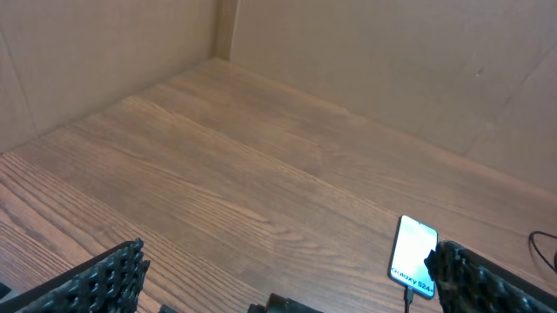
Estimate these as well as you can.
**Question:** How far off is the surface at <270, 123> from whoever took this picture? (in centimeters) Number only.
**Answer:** 73.6

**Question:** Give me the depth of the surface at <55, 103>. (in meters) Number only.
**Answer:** 0.548

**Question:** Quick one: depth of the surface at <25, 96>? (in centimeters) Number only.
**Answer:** 49.6

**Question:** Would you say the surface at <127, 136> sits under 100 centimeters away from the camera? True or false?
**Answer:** true

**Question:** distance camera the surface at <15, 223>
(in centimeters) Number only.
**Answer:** 40.1

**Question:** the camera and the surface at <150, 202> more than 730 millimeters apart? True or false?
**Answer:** false

